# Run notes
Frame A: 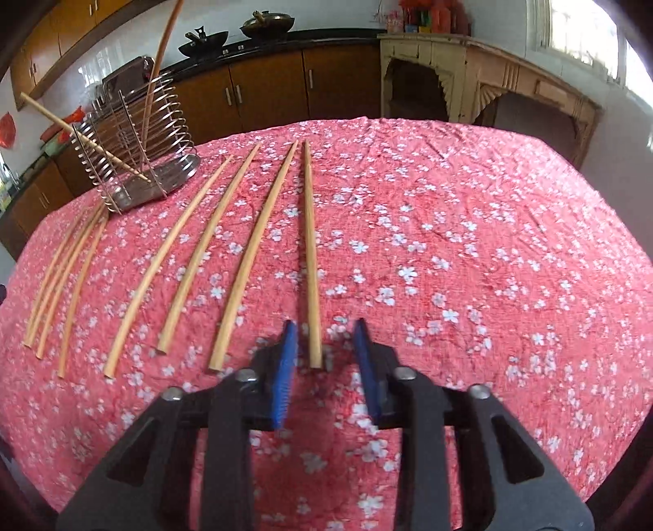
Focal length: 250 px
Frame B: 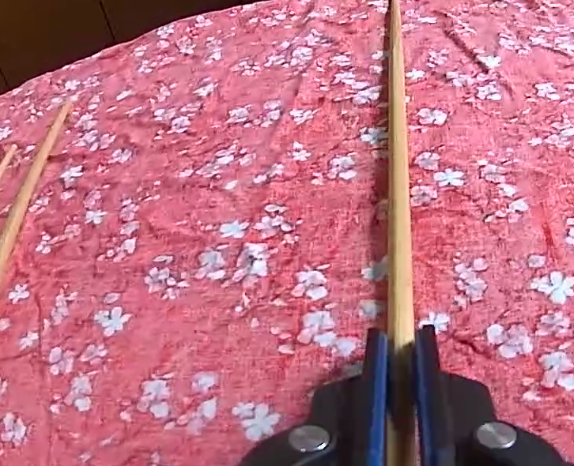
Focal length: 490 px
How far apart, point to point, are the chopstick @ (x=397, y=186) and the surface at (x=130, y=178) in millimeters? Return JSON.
{"answer_mm": 112}
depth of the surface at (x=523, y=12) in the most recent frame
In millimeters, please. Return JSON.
{"answer_mm": 236}
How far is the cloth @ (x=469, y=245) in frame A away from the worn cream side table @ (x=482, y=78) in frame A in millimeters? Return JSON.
{"answer_mm": 620}
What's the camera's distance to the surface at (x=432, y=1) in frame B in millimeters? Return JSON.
{"answer_mm": 260}
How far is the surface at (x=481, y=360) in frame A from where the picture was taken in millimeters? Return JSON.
{"answer_mm": 110}
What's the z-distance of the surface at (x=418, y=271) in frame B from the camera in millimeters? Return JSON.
{"answer_mm": 142}
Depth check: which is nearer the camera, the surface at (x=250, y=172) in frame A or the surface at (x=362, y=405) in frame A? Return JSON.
{"answer": "surface at (x=362, y=405) in frame A"}
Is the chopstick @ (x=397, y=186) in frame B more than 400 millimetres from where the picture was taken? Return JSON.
{"answer": false}
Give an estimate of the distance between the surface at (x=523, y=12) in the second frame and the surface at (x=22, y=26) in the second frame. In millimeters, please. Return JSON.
{"answer_mm": 1348}
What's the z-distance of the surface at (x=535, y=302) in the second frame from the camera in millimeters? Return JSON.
{"answer_mm": 126}
